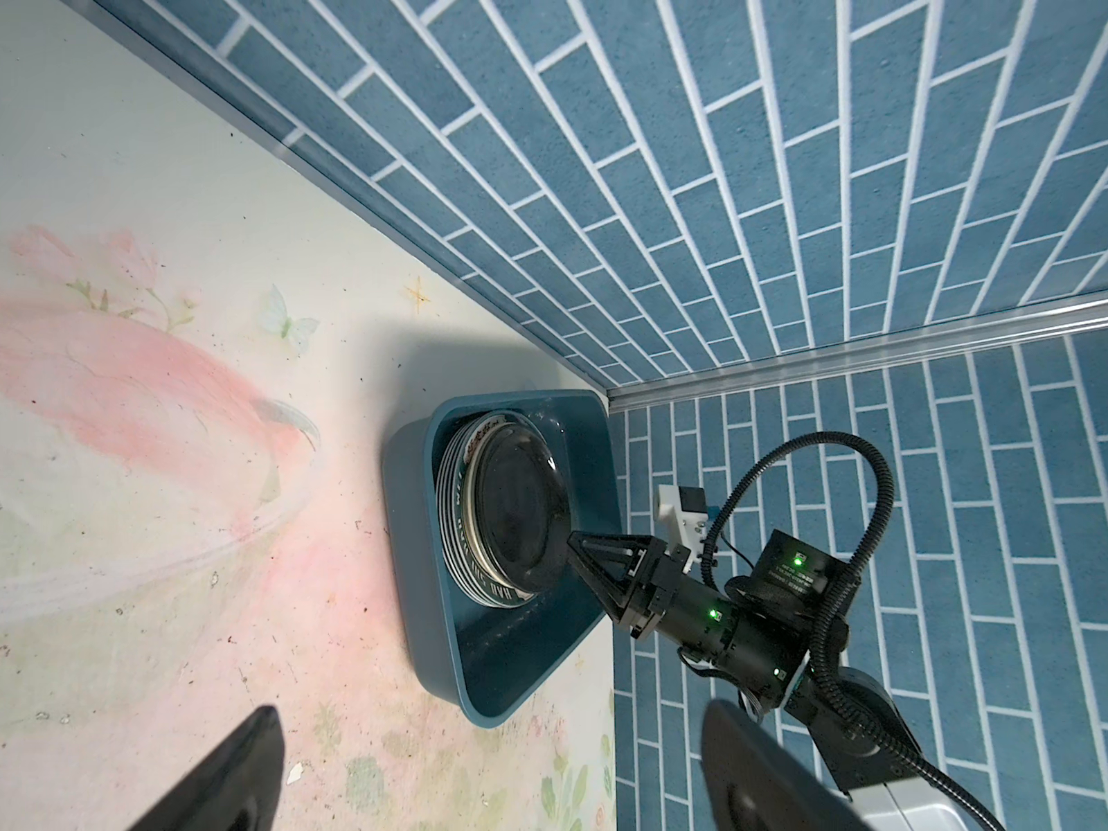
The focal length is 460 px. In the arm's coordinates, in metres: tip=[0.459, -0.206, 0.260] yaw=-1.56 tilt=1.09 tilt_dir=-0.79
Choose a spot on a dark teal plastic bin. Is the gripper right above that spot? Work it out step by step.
Dark teal plastic bin: at (483, 653)
Going straight down, the gripper lands at: (87, 628)
Offset right in the picture ≈ 0.306 m
Offset up in the picture ≈ -0.055 m
Picture right, in the arm's axes = (cos(yaw), sin(yaw)) = (cos(-1.56), sin(-1.56)) = (0.011, -1.000)
Picture up, in the arm's axes = (-sin(yaw), cos(yaw)) = (1.000, 0.011)
Move = offset right × picture right + offset up × picture up = 0.306 × (0.011, -1.000) + (-0.055) × (1.000, 0.011) = (-0.052, -0.307) m
Goal = tip + move = (0.459, -0.206) + (-0.052, -0.307) = (0.407, -0.513) m
Length of the move = √((-0.052)² + (-0.307)²) = 0.311 m
Lined up (within 0.02 m)? 0.311 ≥ 0.02, so no
